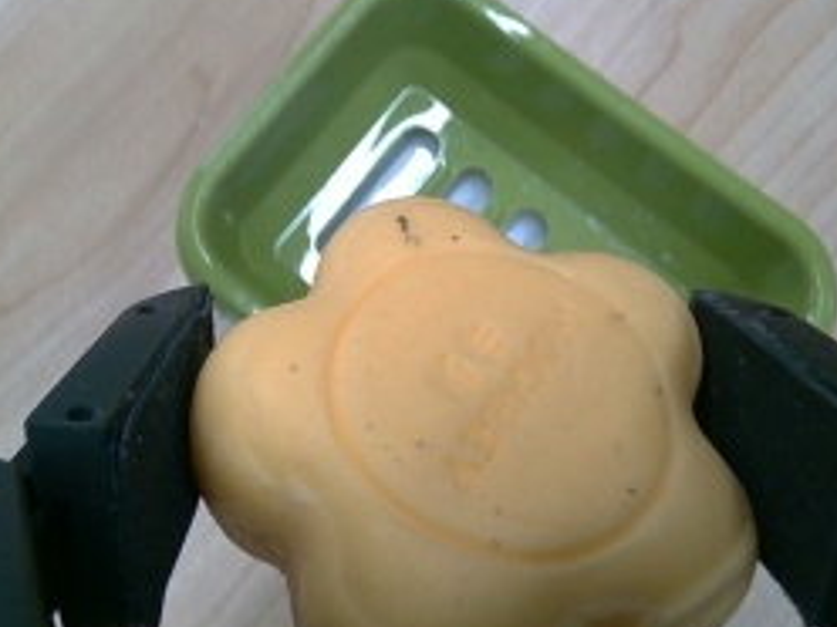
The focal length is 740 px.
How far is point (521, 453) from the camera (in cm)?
6.8
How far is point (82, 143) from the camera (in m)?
0.196
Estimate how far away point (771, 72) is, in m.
0.199
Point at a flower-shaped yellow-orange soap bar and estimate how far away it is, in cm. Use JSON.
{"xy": [457, 456], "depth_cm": 6.8}
